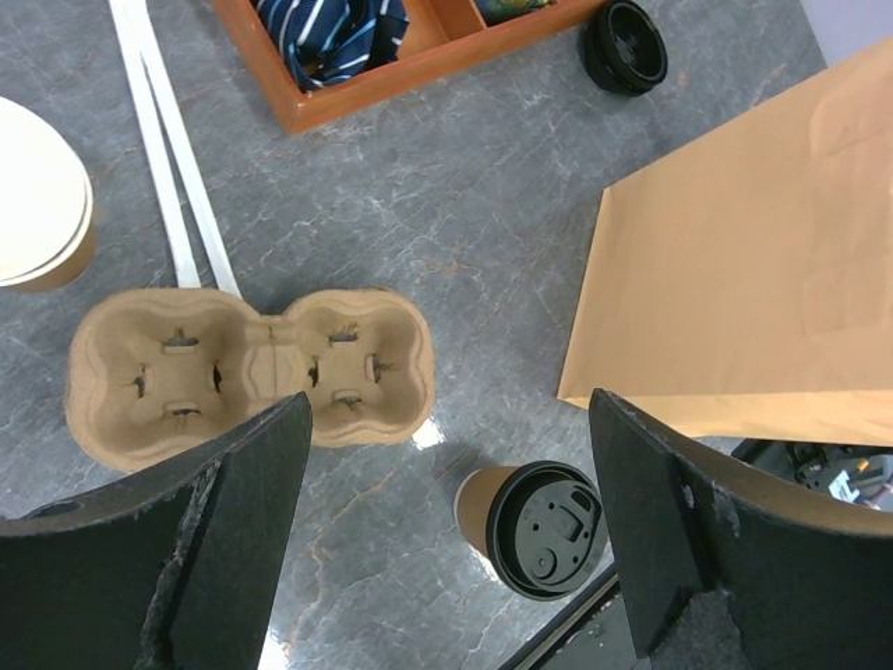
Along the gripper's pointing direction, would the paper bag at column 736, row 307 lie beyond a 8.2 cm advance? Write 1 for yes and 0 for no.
1
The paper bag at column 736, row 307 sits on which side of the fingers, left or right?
Right
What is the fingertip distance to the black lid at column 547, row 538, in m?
0.232 m
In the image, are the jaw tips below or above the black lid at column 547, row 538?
Above
